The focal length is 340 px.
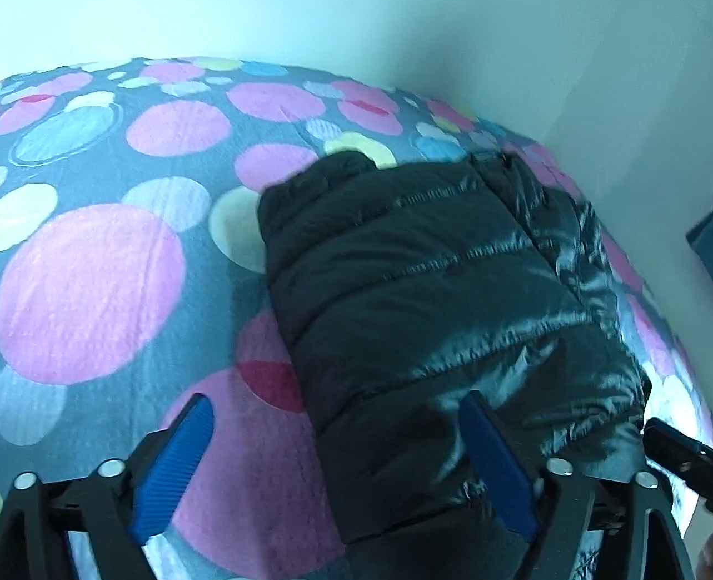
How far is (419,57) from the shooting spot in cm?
65.7

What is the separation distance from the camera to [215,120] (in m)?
0.37

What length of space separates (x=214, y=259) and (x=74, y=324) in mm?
116

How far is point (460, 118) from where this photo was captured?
69.2 centimetres

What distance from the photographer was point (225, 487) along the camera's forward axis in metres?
0.14

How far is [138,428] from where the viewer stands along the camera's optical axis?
14.8 centimetres

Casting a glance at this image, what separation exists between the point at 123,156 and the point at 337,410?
0.34 meters

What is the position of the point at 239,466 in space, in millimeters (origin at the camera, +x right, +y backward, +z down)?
(-60, -156, 92)

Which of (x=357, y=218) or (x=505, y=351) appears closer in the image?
(x=505, y=351)

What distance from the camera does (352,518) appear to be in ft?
0.39

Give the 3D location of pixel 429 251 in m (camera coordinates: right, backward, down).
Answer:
(0.037, -0.171, -0.019)

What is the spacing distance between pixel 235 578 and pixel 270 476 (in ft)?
0.20

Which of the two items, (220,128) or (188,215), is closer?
(188,215)

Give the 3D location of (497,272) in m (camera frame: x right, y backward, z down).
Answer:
(0.072, -0.165, -0.009)

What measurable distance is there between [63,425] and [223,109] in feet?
1.36

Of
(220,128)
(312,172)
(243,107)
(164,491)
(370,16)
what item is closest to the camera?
(164,491)

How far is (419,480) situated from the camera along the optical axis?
10.9cm

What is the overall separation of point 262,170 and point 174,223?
119 millimetres

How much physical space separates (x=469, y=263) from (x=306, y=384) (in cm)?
10.3

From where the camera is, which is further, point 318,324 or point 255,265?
point 255,265

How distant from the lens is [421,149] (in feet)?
1.60

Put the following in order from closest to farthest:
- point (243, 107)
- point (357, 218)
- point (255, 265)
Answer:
point (357, 218) → point (255, 265) → point (243, 107)

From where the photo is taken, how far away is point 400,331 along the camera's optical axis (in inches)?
5.78
